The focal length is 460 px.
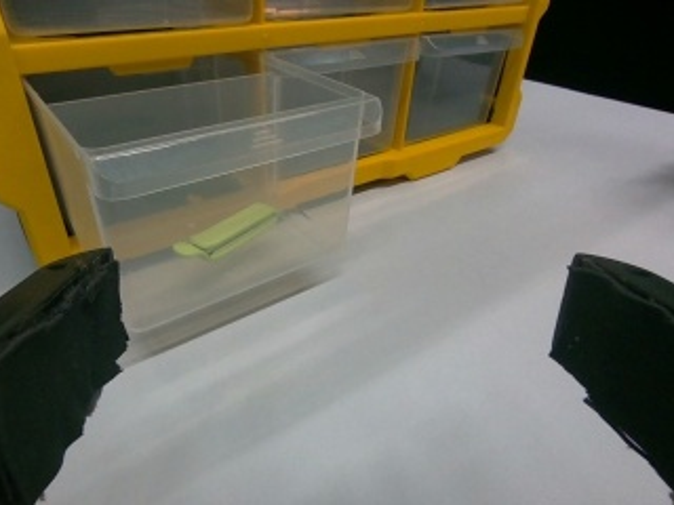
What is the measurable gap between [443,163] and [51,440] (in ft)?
1.18

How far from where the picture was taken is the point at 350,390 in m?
0.20

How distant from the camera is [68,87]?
196 millimetres

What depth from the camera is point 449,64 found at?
1.147ft

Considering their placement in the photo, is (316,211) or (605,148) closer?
(316,211)

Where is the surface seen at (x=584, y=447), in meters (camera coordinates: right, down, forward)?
(0.094, 0.074, 0.183)

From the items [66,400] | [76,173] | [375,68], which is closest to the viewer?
[66,400]

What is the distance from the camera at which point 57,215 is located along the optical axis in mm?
207

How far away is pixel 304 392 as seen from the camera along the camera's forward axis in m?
0.19

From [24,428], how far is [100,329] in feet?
0.07

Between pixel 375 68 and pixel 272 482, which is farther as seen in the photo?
pixel 375 68

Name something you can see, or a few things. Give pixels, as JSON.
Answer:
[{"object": "clear drawer", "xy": [209, 205]}]

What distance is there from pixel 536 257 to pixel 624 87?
65.6 centimetres

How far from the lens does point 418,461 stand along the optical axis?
170 millimetres

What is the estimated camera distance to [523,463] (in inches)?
6.86

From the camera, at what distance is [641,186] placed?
388 millimetres

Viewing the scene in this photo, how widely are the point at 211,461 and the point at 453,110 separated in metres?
0.33

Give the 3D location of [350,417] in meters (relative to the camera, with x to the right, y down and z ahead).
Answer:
(0.005, 0.066, 0.183)
